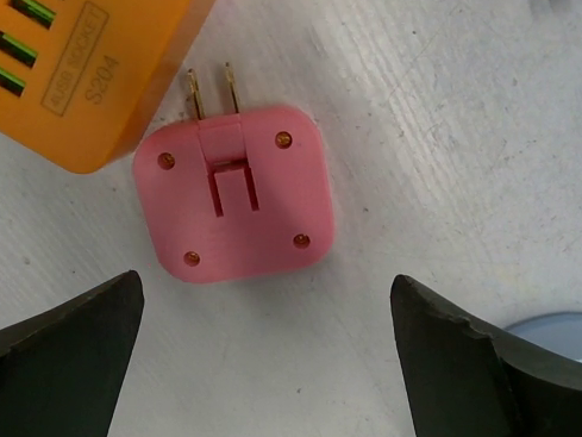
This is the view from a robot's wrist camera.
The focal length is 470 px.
Query: Distance of the point at (305,51) from the lens? Reply in plain English.
Result: From the lens, the point at (305,51) is about 0.160 meters away.
Query: What distance separates the point at (124,85) from the camera? Reply in plain English.
Result: In camera coordinates, the point at (124,85) has a depth of 0.134 meters.
Query: Of the point at (470,303) and the point at (168,52), which one is farther from the camera? Reply in plain English.
Result: Of the point at (168,52) and the point at (470,303), the more distant from the viewpoint is the point at (470,303).
Query: Which object lies further away from the lens, the point at (365,8) or the point at (443,429)? Reply in plain English.
Result: Of the point at (365,8) and the point at (443,429), the one sitting further away is the point at (365,8).
Query: depth from camera for the point at (229,257)
Reply in plain English.
Result: The range from the camera to the point at (229,257) is 0.166 meters.
